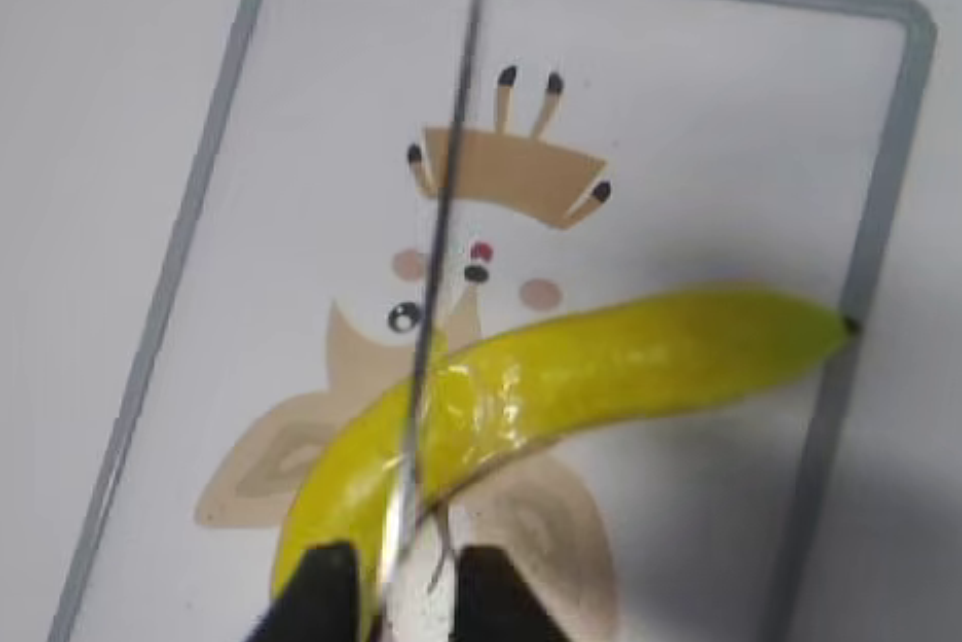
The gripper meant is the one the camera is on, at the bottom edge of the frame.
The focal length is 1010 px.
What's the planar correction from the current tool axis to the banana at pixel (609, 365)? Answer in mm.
57mm right, then 25mm down.

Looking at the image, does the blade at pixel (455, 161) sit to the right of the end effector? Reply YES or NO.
YES.

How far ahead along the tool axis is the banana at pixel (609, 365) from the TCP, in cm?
15.4cm.

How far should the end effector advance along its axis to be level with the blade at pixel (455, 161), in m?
0.225m.

